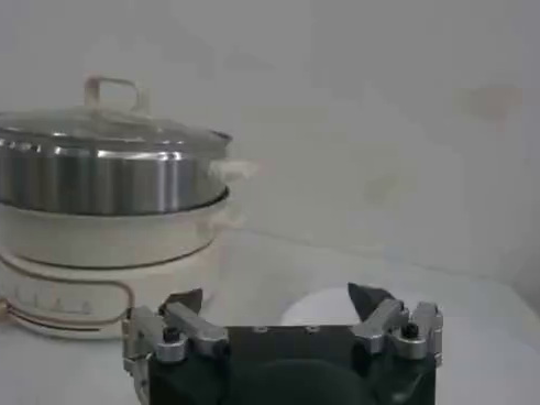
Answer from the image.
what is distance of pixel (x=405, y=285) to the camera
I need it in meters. 0.614 m
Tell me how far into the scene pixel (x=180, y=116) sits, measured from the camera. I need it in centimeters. 75.9 cm
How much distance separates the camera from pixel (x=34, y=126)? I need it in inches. 13.4 in
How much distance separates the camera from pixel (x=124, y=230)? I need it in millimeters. 355 mm
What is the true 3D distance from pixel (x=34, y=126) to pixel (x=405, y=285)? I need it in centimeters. 57.6 cm
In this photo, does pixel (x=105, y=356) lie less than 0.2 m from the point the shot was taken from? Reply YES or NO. NO
